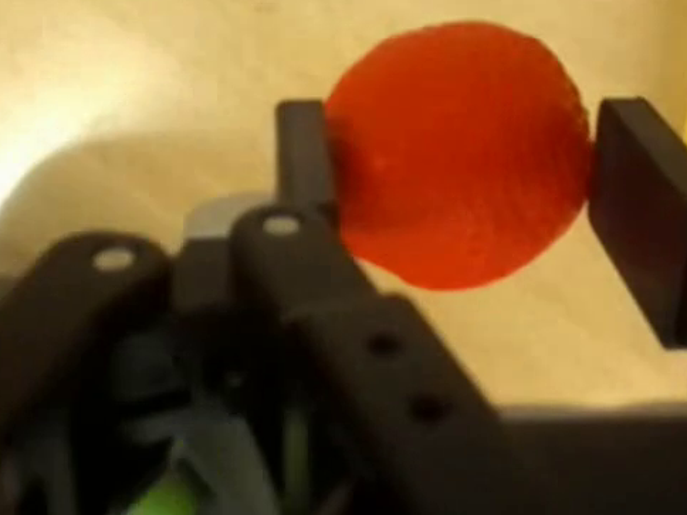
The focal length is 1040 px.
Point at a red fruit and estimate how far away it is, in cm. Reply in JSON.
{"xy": [456, 114], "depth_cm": 16.4}
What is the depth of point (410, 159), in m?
0.164
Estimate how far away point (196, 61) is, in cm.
28.1
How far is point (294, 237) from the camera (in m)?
0.125
